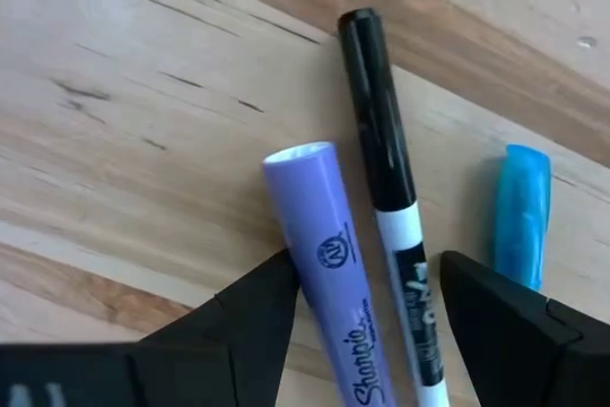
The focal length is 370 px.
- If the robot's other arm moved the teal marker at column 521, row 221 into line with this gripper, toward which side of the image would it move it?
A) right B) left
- B)
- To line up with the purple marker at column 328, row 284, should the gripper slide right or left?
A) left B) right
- A)
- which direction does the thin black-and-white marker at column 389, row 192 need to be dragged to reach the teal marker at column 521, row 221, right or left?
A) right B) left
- A)
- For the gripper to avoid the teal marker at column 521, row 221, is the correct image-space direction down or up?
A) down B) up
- A)
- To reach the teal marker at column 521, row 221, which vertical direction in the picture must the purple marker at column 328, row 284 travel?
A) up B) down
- A)
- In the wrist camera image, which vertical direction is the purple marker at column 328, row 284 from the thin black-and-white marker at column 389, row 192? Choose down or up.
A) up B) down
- B)
